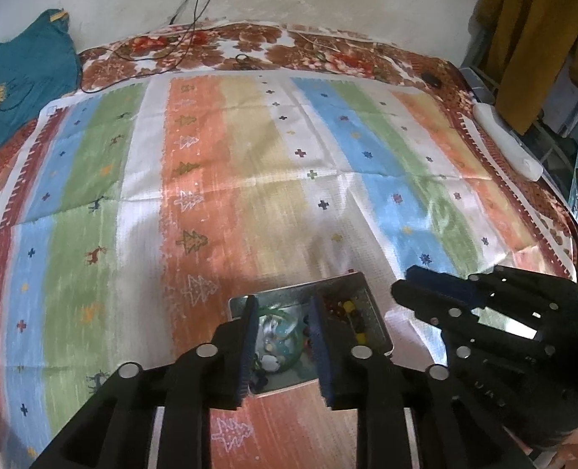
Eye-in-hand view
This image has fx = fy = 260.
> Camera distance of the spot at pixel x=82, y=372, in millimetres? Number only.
187
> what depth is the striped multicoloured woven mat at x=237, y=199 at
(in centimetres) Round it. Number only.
36
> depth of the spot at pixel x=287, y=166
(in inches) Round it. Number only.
16
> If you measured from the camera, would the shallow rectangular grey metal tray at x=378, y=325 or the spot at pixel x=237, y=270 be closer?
shallow rectangular grey metal tray at x=378, y=325
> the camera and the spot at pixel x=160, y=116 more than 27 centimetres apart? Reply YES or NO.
YES
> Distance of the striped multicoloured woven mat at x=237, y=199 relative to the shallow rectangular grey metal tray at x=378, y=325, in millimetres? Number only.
249
